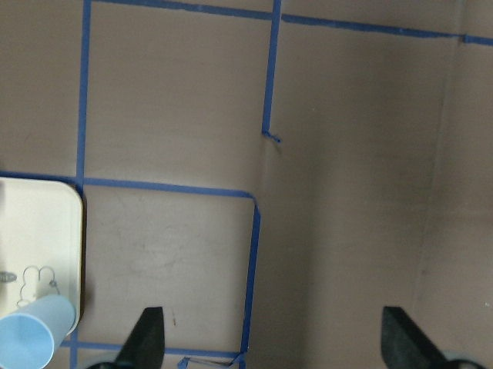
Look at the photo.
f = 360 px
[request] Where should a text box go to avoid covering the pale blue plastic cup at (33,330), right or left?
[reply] right
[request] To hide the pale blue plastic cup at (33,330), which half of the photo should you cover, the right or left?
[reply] left
